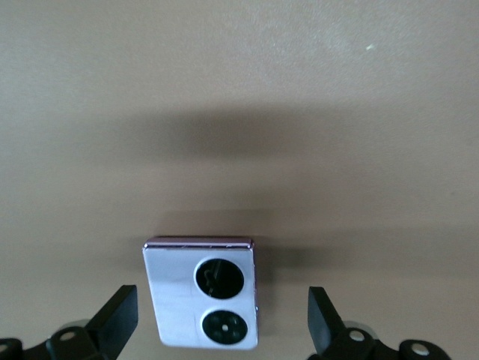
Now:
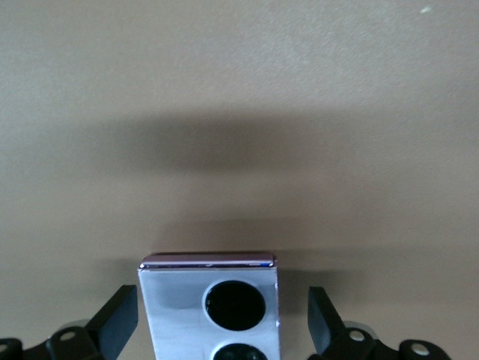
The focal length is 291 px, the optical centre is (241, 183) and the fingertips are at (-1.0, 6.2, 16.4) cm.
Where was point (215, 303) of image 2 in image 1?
[203, 276]
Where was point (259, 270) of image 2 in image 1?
[239, 250]
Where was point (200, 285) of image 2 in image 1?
[192, 261]
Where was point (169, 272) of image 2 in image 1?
[167, 251]
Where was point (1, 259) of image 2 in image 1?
[32, 237]
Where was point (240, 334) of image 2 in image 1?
[224, 302]
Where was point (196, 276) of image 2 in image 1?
[189, 254]
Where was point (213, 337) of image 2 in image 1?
[202, 304]
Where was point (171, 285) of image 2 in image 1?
[168, 261]
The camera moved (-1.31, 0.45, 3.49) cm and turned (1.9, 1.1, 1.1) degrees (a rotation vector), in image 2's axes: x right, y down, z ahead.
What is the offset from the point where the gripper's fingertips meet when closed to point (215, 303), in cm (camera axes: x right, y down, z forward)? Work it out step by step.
Match in image 1: (203, 276)
Lens distortion: small
Corrected for the turn = (203, 276) rotated by (-1.9, -1.1, -1.1) degrees = (199, 288)
Shift in x = 199 - 215 = -16 px
Pixels from centre = 199 - 241 = -42 px
Depth = (focal length · move right - pixels from centre · move ahead) / shift = (291 · (-1.31) - (-42) · 3.49) / (-16) = (-381.21 - (-146.58)) / (-16) = -234.63 / (-16) = 14.7 cm
Right of the camera = (x - centre x) · depth / focal length = (215 - 241) · 14.7 / 291 = -1.3 cm
Down from the camera = (y - centre y) · depth / focal length = (303 - 183) · 14.7 / 291 = 6.1 cm
From the fingertips = (right, down, depth) - fingertips = (-1.3, 6.1, 14.7) - (-1.0, 6.2, 16.4) = (-0.3, -0.1, -1.7) cm
Would the fingertips close on that exact spot? yes
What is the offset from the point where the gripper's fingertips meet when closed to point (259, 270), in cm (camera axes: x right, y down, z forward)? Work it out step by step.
Match in image 1: (239, 250)
Lens distortion: small
Corrected for the turn = (239, 250) rotated by (-1.9, -1.1, -1.1) degrees = (235, 260)
Shift in x = 235 - 259 = -24 px
Pixels from centre = 235 - 241 = -6 px
Depth = (focal length · move right - pixels from centre · move ahead) / shift = (291 · (-1.31) - (-6) · 3.49) / (-24) = (-381.21 - (-20.94)) / (-24) = -360.27 / (-24) = 15.0 cm
Right of the camera = (x - centre x) · depth / focal length = (259 - 241) · 15.0 / 291 = 0.9 cm
Down from the camera = (y - centre y) · depth / focal length = (270 - 183) · 15.0 / 291 = 4.5 cm
From the fingertips = (right, down, depth) - fingertips = (0.9, 4.5, 15.0) - (-1.0, 6.2, 16.4) = (1.9, -1.7, -1.4) cm
Would the fingertips close on that exact spot? no
